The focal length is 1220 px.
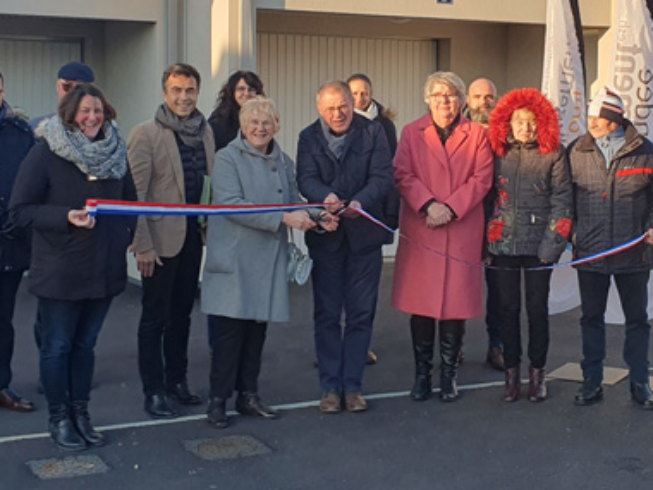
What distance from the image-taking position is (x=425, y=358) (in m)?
7.35

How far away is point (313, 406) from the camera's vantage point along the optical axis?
23.7ft

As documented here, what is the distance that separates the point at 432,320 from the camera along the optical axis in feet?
24.1

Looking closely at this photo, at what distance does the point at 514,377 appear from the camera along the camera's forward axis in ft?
23.8

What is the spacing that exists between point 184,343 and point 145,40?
6.03 m

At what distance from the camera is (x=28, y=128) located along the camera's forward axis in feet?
23.1

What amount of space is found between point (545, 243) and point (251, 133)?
5.88ft

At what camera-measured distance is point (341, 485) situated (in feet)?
18.7

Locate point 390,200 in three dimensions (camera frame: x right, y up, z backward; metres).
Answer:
(0.37, 0.26, -7.10)

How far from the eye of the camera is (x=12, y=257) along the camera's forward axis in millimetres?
6894

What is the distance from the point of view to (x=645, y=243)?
6.95m

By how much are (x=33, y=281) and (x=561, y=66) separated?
476 centimetres

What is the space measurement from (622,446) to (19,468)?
3016 millimetres

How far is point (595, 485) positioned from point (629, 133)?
7.39 feet

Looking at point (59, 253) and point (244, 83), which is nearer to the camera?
point (59, 253)

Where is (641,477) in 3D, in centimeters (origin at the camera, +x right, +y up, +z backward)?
(150, -111, -577)

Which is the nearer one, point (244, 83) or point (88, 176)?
point (88, 176)

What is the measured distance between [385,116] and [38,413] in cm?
319

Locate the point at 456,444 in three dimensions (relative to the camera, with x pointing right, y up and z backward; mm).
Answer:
(678, -1042, -6393)

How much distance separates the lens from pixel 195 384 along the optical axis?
7.88 m
